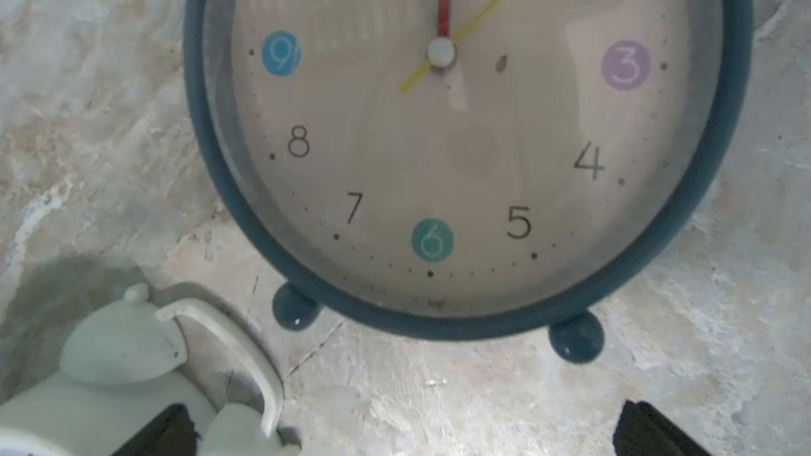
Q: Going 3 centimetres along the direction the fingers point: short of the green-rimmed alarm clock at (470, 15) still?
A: yep
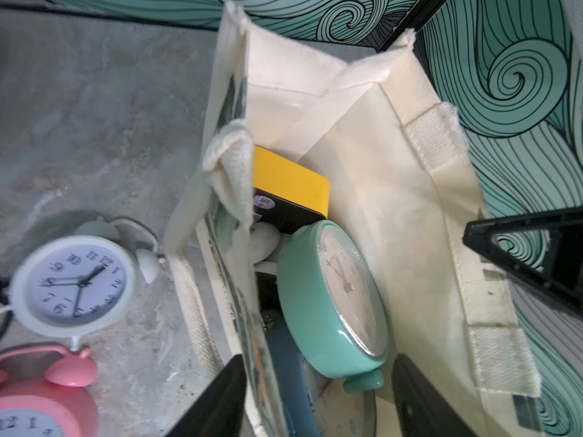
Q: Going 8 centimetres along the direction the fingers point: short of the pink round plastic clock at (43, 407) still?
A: nope
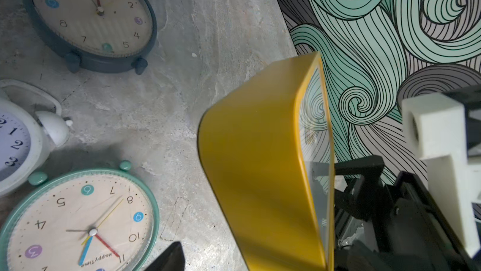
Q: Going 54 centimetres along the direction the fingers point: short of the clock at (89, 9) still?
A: nope
